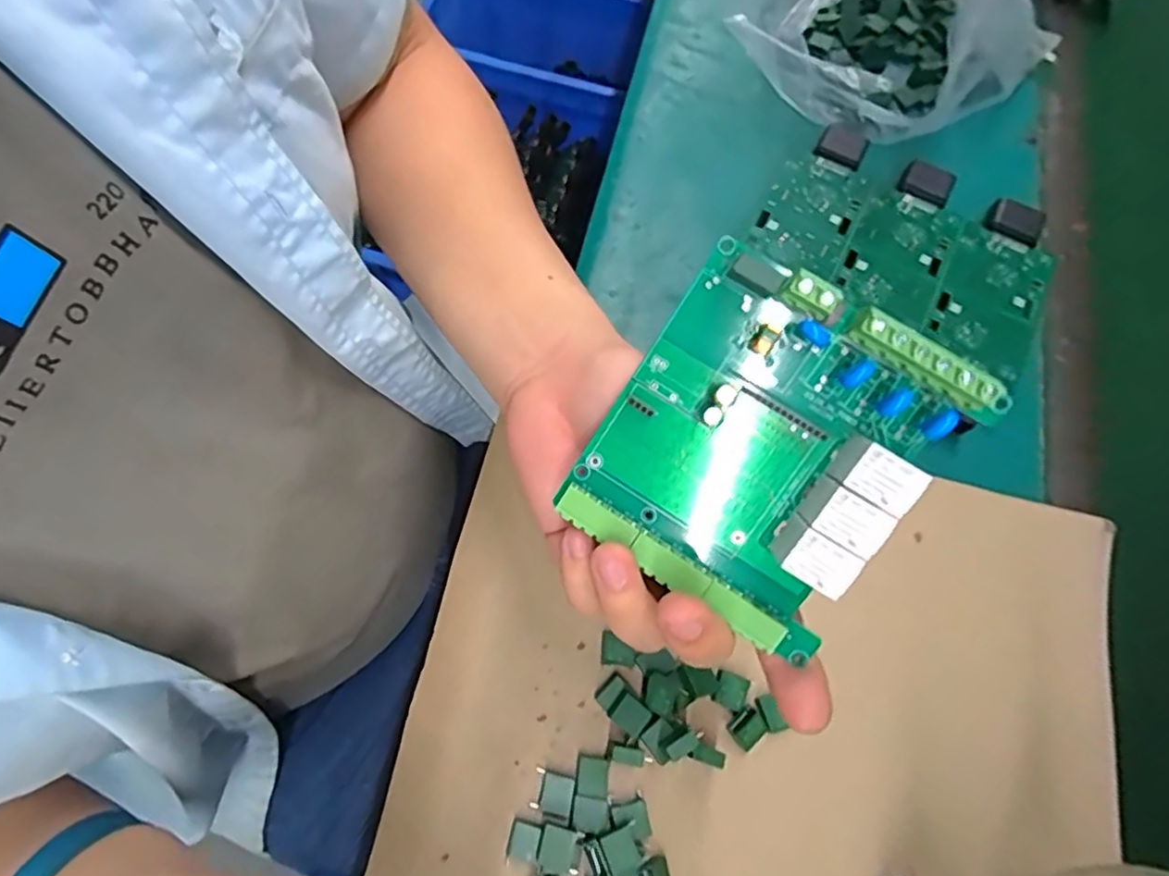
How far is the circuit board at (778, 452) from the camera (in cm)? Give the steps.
Edge pixels: (871, 303), (679, 591)
Real size ≈ 12.2 cm
Size in the image = sqrt((871 - 679)^2 + (591 - 303)^2) = 346 px
Focal length ≈ 630 px
Depth = focal length * real size / size in the image = 630 * 12.2 / 346 = 22.2 cm
